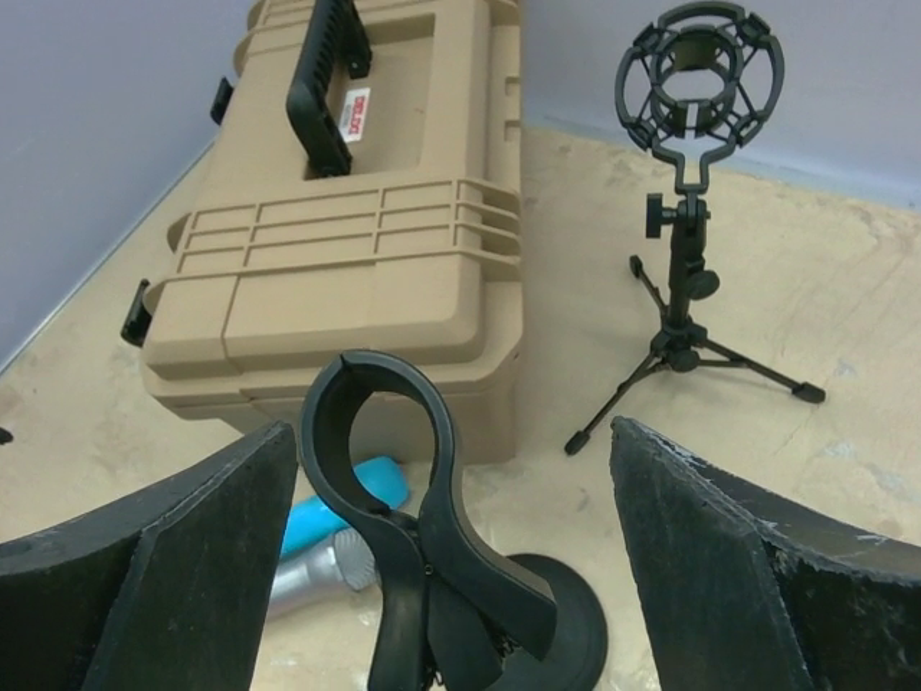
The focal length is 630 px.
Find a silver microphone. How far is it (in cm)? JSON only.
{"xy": [327, 572], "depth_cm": 45.5}
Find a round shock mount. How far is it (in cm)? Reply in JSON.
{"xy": [708, 36], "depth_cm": 36.4}
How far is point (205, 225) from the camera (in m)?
0.407
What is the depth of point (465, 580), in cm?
16.2
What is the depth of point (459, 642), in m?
0.163
